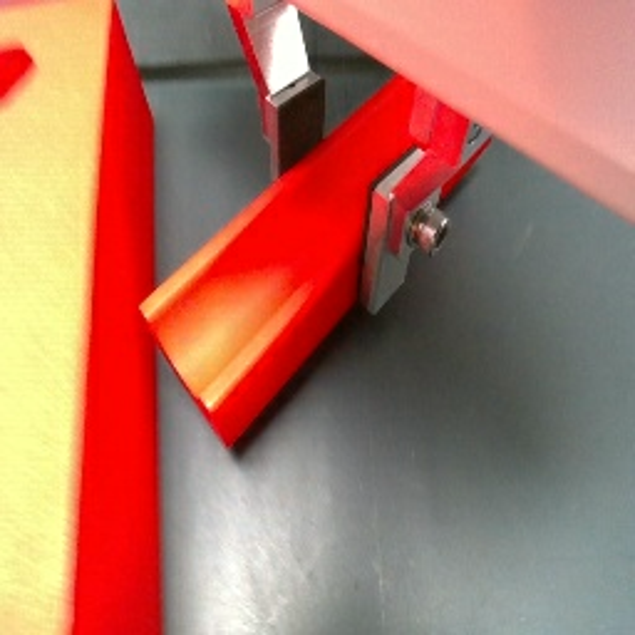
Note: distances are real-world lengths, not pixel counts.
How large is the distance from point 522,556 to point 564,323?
0.070m

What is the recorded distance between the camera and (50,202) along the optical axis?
0.373ft

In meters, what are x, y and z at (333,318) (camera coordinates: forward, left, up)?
(0.133, -0.008, 0.000)

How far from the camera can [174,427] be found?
13.7 cm

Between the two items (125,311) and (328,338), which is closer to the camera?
(125,311)

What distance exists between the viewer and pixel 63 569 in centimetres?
7.3

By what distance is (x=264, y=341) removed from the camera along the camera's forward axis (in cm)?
10.9

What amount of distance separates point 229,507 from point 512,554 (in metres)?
0.088

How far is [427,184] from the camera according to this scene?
10.8 centimetres

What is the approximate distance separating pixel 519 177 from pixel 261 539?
164 mm

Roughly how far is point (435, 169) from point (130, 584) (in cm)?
11.5

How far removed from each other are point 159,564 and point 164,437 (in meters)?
0.031

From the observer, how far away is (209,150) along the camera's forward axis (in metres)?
0.198

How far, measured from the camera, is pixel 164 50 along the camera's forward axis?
0.716 feet

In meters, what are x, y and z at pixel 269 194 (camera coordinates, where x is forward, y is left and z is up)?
(0.130, 0.014, 0.032)

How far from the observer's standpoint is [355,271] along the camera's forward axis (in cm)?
12.9

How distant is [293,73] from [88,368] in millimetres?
93

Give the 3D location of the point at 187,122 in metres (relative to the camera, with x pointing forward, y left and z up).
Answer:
(0.208, 0.066, 0.080)

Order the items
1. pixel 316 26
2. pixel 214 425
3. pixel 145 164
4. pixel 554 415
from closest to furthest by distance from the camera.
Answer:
pixel 214 425 → pixel 554 415 → pixel 145 164 → pixel 316 26

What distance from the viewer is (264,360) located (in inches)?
4.33

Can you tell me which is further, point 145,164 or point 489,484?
point 145,164

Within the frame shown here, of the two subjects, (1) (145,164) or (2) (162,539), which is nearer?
(2) (162,539)

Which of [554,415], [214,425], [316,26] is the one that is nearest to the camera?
[214,425]
